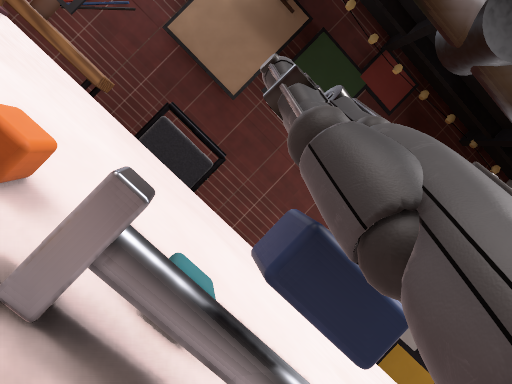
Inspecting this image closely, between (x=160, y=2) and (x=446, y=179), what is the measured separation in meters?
4.470

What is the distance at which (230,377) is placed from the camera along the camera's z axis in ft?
0.620

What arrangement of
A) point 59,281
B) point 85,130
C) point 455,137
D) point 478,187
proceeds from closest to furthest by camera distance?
point 478,187 → point 59,281 → point 85,130 → point 455,137

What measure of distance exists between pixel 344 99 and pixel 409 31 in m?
4.321

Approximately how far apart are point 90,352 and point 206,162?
2.064 metres

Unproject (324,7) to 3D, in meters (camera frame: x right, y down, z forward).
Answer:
(0.713, -1.920, 4.299)

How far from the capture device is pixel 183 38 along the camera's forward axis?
4027mm

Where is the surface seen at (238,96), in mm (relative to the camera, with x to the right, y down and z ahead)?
(-181, -985, 4261)

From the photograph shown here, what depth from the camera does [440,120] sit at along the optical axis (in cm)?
465.8

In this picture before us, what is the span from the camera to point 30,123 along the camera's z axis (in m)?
0.270

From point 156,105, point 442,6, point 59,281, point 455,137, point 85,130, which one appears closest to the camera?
point 59,281

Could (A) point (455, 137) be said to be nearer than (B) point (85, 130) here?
No

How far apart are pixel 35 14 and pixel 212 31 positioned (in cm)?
201.0

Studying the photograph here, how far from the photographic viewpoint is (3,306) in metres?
0.164

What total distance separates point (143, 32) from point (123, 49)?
0.257 metres

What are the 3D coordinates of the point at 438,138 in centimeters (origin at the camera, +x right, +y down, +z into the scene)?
(206.7, -60.6, 467.9)

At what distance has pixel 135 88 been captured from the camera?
13.413 feet

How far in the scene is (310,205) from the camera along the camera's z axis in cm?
452.4

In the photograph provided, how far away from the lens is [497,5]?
8.050ft

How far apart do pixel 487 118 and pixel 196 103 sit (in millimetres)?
2951

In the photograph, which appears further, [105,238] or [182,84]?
[182,84]

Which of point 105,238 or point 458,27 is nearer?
point 105,238

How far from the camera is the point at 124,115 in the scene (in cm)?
410.1
